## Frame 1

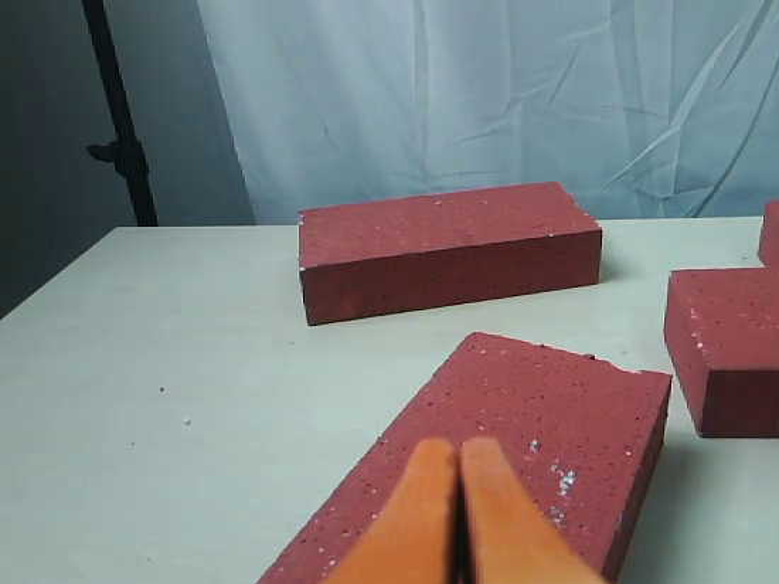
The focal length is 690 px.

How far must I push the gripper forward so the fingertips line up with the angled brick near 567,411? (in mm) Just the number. 213
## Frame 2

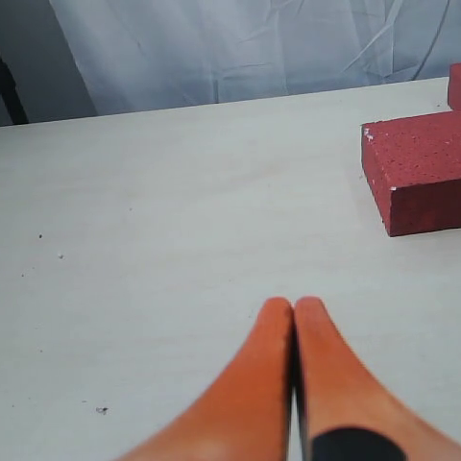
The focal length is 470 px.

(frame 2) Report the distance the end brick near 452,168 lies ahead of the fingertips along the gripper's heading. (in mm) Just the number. 276
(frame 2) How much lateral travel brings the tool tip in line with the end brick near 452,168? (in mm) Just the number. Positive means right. 134
